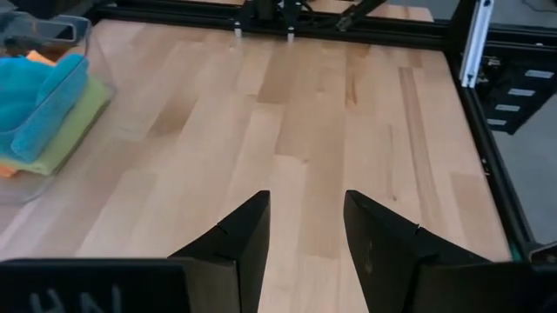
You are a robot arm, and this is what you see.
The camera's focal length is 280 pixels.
Q1. In the approach direction, what's the distance between the fingertips and the turquoise towel at pixel x=33, y=114? Give it in meters.
A1. 0.219 m.

Q2. Must the end effector translate rightward to align with the turquoise towel at pixel x=33, y=114? Answer yes or no.
A2. No.

